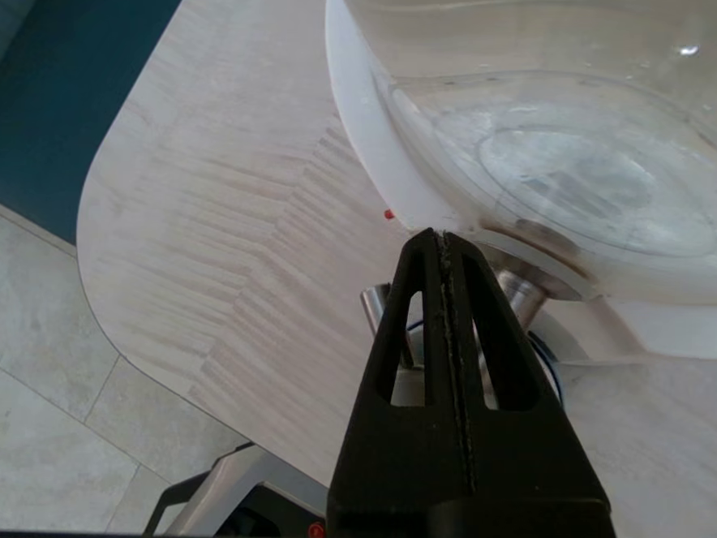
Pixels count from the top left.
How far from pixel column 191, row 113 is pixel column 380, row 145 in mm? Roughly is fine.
about 360 mm
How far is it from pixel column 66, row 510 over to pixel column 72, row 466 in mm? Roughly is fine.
about 105 mm
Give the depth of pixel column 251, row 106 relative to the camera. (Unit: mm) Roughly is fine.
about 440 mm
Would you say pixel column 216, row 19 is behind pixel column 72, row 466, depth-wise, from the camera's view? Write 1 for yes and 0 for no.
0
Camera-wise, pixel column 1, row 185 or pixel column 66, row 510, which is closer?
pixel column 1, row 185
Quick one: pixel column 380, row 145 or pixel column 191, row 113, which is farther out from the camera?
pixel column 191, row 113
